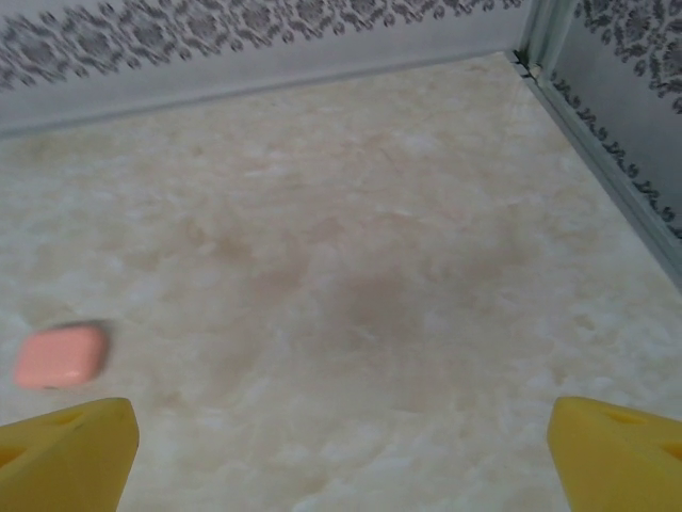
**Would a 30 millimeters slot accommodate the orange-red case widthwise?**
no

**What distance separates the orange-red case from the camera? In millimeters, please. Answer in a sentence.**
The camera is 295 millimeters from the orange-red case.

